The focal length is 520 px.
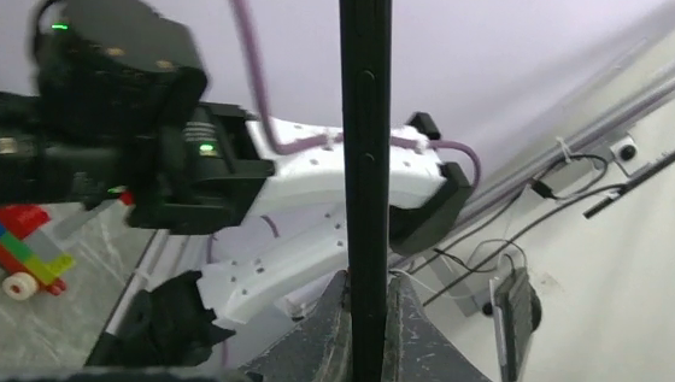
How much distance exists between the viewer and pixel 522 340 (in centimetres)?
75.6

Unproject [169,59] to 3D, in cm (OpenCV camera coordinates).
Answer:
(-8.1, -6.4, 26.9)

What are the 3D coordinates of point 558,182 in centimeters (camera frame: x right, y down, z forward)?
(33.3, -1.3, 74.9)

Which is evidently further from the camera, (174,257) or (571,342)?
(571,342)

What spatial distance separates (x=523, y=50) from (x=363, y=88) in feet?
2.493

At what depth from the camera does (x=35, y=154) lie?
10.85 inches

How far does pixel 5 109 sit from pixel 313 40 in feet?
1.611

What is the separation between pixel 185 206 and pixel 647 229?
107.9 cm

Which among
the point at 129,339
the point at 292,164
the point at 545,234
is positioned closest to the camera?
the point at 292,164

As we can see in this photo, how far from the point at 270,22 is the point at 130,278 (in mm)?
379

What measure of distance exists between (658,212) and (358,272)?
1.166 meters

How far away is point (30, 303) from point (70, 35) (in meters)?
0.434

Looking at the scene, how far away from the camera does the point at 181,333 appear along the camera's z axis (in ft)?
1.778

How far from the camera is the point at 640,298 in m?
1.177

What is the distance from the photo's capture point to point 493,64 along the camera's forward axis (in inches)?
30.48

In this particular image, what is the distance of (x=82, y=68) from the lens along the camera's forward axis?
0.249 metres

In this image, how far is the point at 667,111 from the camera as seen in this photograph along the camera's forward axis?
916 millimetres

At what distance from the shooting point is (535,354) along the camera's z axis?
1282 millimetres

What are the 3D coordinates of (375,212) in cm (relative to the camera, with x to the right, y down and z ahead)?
(0.7, 0.4, 9.8)

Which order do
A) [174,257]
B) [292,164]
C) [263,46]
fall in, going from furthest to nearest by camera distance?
[174,257] > [263,46] > [292,164]

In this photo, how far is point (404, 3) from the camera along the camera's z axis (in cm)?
72.4

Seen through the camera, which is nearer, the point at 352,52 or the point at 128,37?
the point at 352,52
